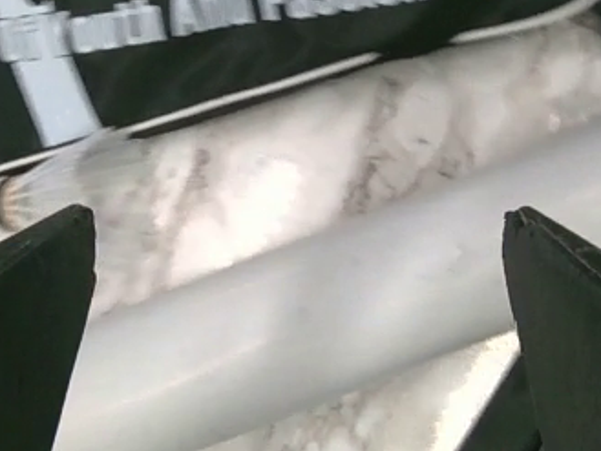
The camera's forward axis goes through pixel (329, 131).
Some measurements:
Could you work out the 3D offset from the gripper's fingertips to the white tube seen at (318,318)? Three numbers please, in centimeters, along the camera axes: x right, y down, z forward.
Answer:
(0.2, 5.1, 11.9)
